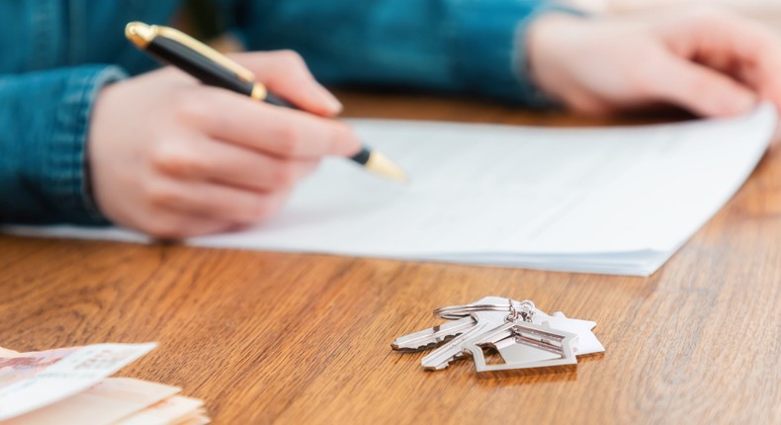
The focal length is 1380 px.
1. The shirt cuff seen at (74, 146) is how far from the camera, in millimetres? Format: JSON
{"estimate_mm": 551}
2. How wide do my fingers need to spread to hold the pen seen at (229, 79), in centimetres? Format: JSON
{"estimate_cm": 1}
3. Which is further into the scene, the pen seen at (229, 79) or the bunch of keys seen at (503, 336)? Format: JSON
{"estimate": "pen"}
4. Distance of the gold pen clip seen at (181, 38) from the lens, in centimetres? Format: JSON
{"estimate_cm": 51}
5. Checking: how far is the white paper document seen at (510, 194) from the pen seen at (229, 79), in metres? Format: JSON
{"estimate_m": 0.12}
